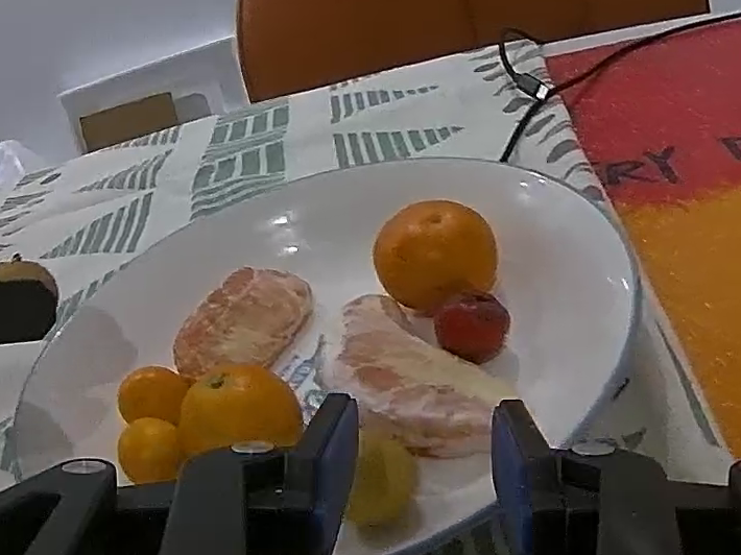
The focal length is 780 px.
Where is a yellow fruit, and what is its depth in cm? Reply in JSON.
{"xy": [239, 403], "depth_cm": 21.6}
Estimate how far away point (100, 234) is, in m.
0.428
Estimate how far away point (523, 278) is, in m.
0.265
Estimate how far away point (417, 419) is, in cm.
21.4
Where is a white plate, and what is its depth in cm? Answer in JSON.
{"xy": [564, 261], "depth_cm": 25.2}
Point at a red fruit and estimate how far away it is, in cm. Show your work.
Pixel: (471, 322)
Endpoints: (438, 307), (504, 341)
Apparent size = sqrt((504 - 438)**2 + (341 - 307)**2) = 74 px
Actual size ~ 2.4 cm
Depth = focal length * actual size / apparent size = 780 * 2.4 / 74 = 25.3 cm
